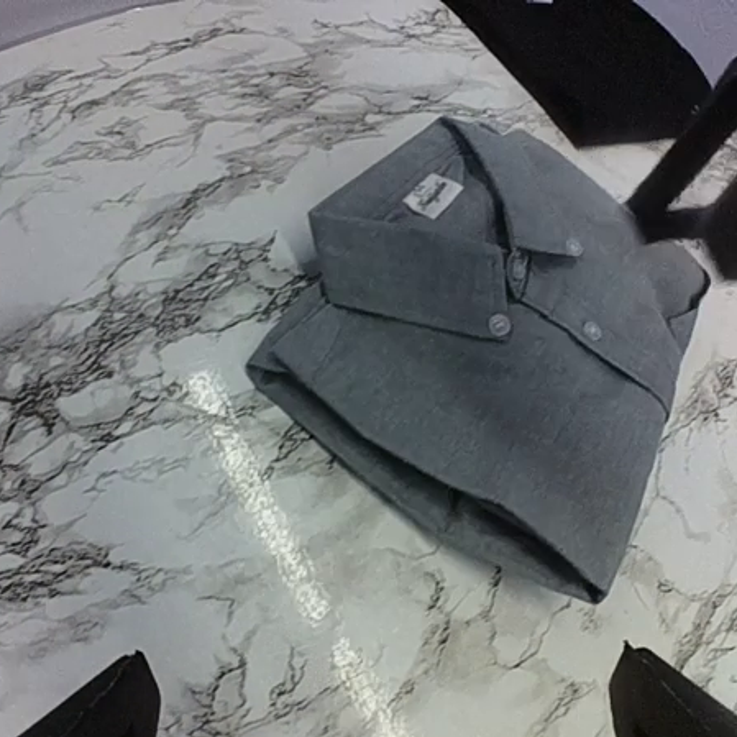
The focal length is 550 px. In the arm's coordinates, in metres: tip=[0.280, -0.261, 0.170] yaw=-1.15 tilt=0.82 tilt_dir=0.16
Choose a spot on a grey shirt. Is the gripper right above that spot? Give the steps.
Grey shirt: at (485, 345)
Where the gripper would land: (294, 636)
Offset right in the picture ≈ 0.094 m
Offset up in the picture ≈ 0.145 m
Picture right, in the arm's axes = (cos(yaw), sin(yaw)) = (cos(-1.15), sin(-1.15)) = (0.408, -0.913)
Picture up, in the arm's axes = (-sin(yaw), cos(yaw)) = (0.913, 0.408)
Move = offset right · picture right + offset up · picture up = 0.094 · (0.408, -0.913) + 0.145 · (0.913, 0.408) = (0.171, -0.027) m
Target = tip + move = (0.280, -0.261) + (0.171, -0.027) = (0.451, -0.288) m
Length of the move = √(0.171² + (-0.027)²) = 0.173 m
Lined up (within 0.02 m)? 0.173 ≥ 0.02, so no
